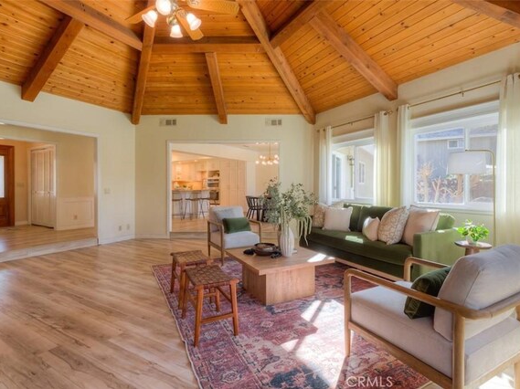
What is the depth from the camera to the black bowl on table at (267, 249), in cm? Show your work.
Edge pixels: (252, 249), (279, 249)
True size across the line of sight ~ 31.4 cm
Size in the image = 279 - 252 = 27 px
Focal length ~ 280 px
Distance from the camera = focal length * true size / size in the image = 280 * 31.4 / 27 = 325.6 cm
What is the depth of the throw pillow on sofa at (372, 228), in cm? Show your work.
Edge pixels: (370, 217), (371, 240)
True size across the line of sight ~ 33.1 cm
Size in the image = sqrt((371 - 370)**2 + (240 - 217)**2) = 23 px
Distance from the camera = focal length * true size / size in the image = 280 * 33.1 / 23 = 403.0 cm
